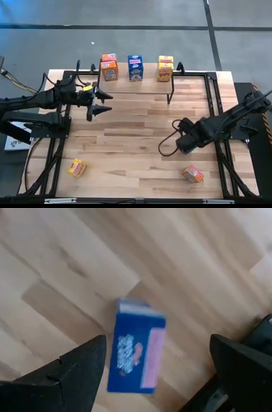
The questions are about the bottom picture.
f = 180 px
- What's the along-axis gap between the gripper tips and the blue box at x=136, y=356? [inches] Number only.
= 1.4
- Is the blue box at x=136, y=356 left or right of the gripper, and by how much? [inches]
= left by 0.6
